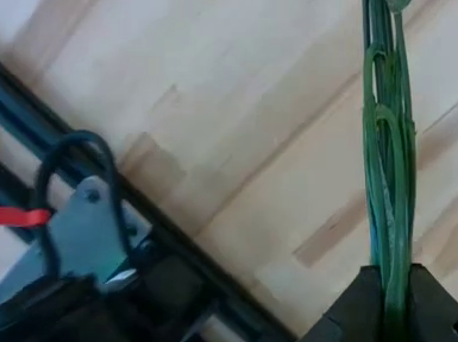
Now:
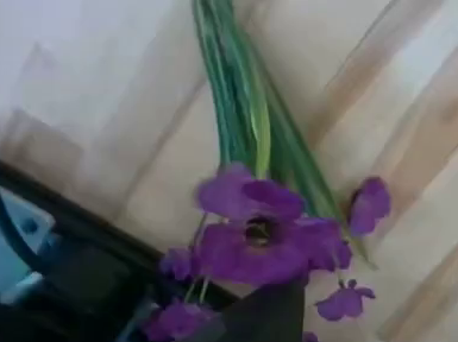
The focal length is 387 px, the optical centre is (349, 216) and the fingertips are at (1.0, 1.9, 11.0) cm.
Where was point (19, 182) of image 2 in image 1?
[130, 192]
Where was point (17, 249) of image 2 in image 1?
[120, 247]
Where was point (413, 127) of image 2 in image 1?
out of view
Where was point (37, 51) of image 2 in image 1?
[172, 90]
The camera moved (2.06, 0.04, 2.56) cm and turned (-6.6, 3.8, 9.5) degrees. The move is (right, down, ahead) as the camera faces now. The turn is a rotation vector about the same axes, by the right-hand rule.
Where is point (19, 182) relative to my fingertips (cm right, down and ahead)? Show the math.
Match in image 1: (130, 192)
Lens distortion: small
With the camera's turn undone = (130, 192) rotated by (6.6, -3.8, -9.5) degrees = (88, 186)
Shift in x = 88 − 19 = 69 px
Pixels from centre = 88 − 349 = -261 px
Depth = (focal length × move right − pixels from centre × move ahead) / shift = (387 × 2.06 − (-261) × 2.56) / 69 = (797.22 − (-668.16)) / 69 = 1465.38 / 69 = 21.2 cm
Right of the camera ≈ -18.4 cm
Down from the camera ≈ -1.9 cm
Offset = (right, down, depth) − fingertips = (-18.4, -1.9, 21.2) − (1.0, 1.9, 11.0) = (-19.4, -3.8, 10.2) cm
Between the fingers? no
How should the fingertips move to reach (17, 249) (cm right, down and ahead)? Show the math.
Match in image 1: (120, 247)
Lens distortion: small
With the camera's turn undone = (120, 247) rotated by (6.6, -3.8, -9.5) degrees = (91, 244)
Shift in x = 91 − 17 = 74 px
Pixels from centre = 91 − 349 = -258 px
Depth = (focal length × move right − pixels from centre × move ahead) / shift = (387 × 2.06 − (-258) × 2.56) / 74 = (797.22 − (-660.48)) / 74 = 1457.7 / 74 = 19.7 cm
Right of the camera ≈ -17.2 cm
Down from the camera ≈ 1.7 cm
Offset = (right, down, depth) − fingertips = (-17.2, 1.7, 19.7) − (1.0, 1.9, 11.0) = (-18.2, -0.2, 8.7) cm
Between the fingers? no
